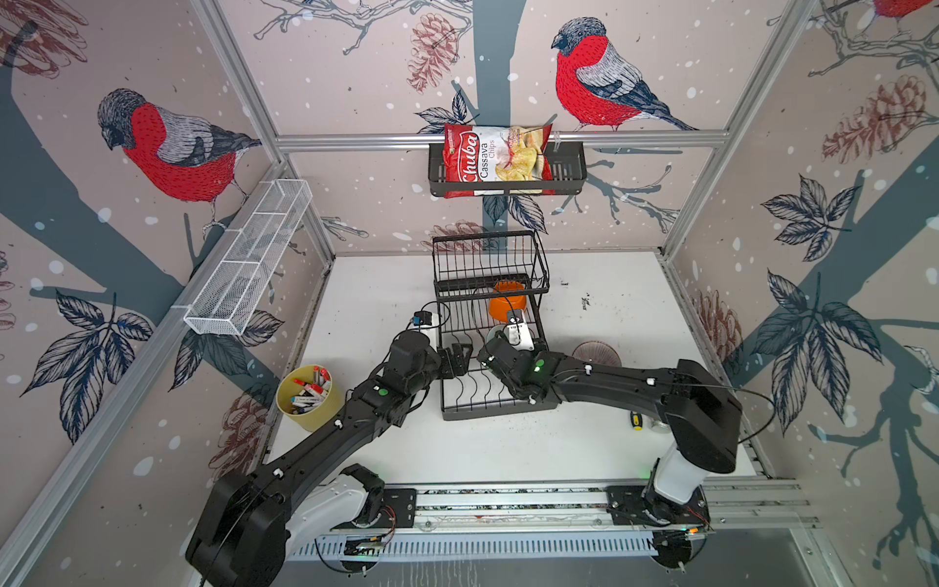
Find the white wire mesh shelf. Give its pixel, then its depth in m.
(275, 213), 0.897 m
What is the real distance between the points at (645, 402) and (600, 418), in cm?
42.6
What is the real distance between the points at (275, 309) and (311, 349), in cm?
14.9
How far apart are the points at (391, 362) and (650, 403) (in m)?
0.41
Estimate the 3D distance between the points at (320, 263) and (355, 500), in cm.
85.6
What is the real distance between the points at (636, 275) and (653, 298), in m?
0.10
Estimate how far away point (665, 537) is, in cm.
71.4
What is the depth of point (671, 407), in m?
0.45
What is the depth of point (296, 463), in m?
0.46
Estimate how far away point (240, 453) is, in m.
0.82
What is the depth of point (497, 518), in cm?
73.7
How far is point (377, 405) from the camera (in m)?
0.58
